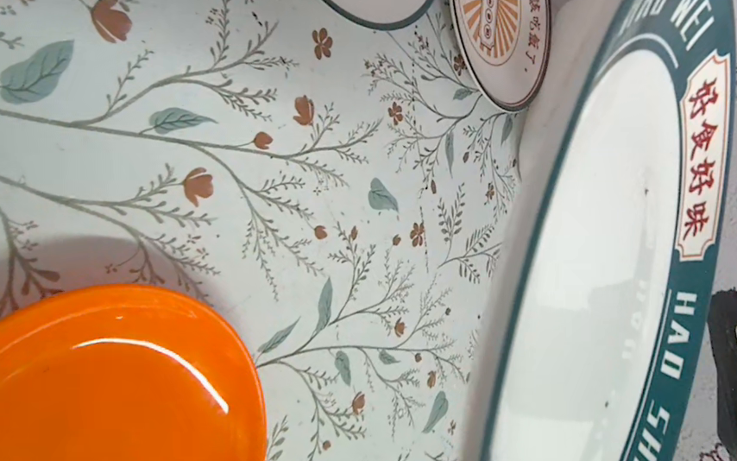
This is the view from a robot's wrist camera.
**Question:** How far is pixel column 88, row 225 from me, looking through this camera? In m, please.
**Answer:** I'd say 0.250 m.

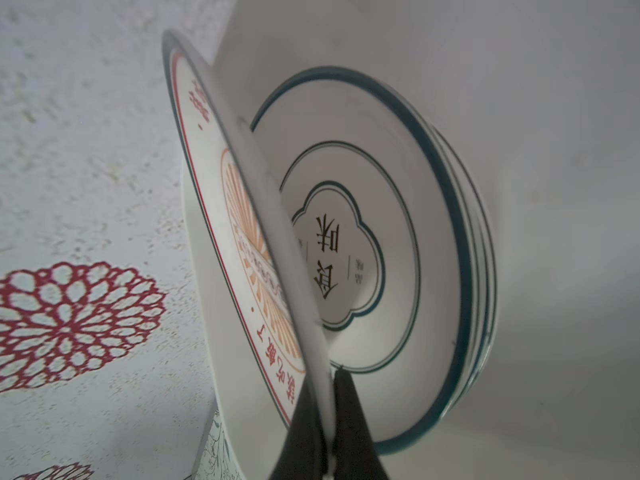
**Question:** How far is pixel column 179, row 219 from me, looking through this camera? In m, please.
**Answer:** I'd say 0.266 m.

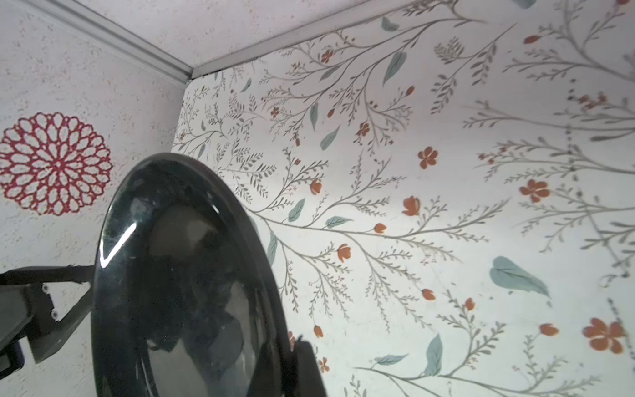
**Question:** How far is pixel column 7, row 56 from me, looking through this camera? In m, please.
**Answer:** I'd say 0.429 m.

